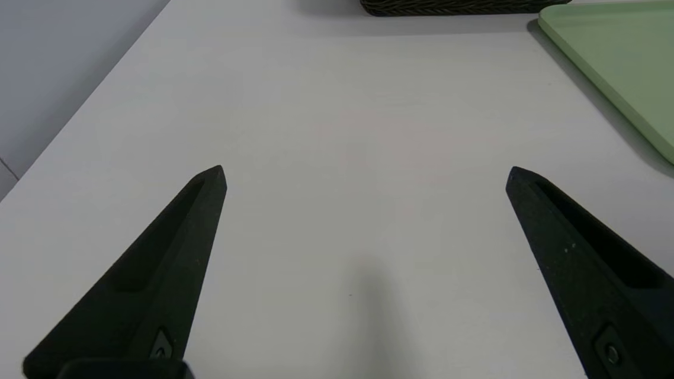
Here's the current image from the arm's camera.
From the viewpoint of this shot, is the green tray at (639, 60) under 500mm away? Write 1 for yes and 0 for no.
1

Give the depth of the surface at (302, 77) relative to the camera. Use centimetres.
approx. 35cm

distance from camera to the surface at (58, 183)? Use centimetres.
approx. 26cm

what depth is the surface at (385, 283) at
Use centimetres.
approx. 20cm

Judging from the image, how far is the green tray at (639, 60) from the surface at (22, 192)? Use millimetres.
approx. 508mm

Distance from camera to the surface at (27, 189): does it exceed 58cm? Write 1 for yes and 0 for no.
0

